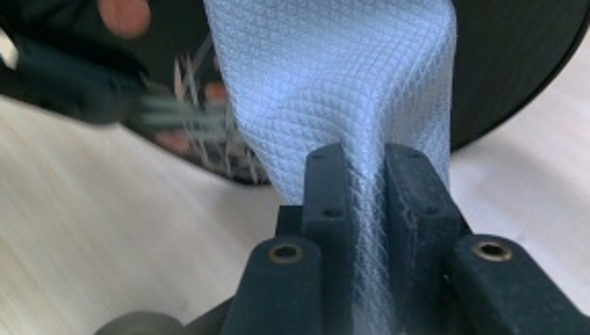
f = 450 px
Tell me the distance from the viewpoint to the grey cloth at 332,33.
A) 2.5 inches
B) 4.4 inches
Answer:
B)
How much distance separates the camera from pixel 9,11?
A) 5.5 inches
B) 11.4 inches
C) 23.4 inches
Answer:
A)
Does pixel 225,97 lie beyond 4 inches of the camera?
A) No
B) Yes
Answer:
B)
What's the z-distance of pixel 15,188 from the camera?
A) 9.8 inches
B) 18.4 inches
Answer:
A)
